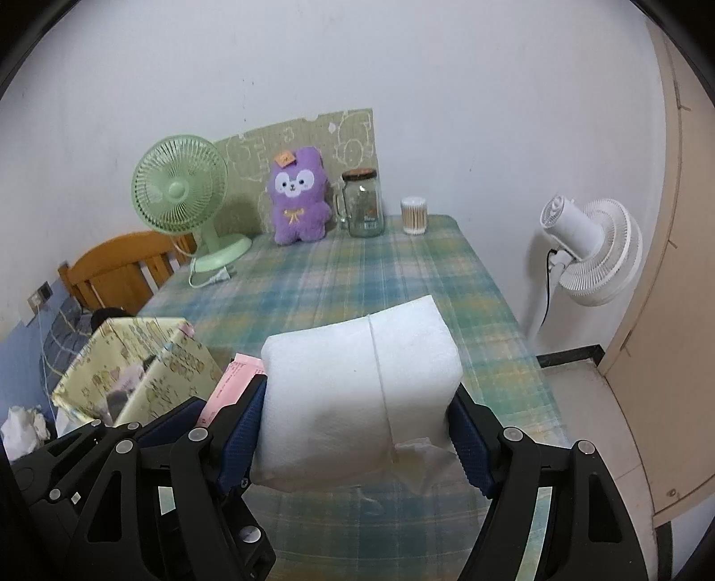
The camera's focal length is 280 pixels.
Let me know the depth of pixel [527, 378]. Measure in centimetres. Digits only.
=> 25.0
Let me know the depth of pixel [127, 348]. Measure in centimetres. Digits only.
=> 30.7
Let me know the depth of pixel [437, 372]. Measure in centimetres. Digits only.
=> 9.2
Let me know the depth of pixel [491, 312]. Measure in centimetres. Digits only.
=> 34.2
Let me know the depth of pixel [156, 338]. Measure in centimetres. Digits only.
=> 27.4
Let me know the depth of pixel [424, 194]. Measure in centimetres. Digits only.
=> 62.2
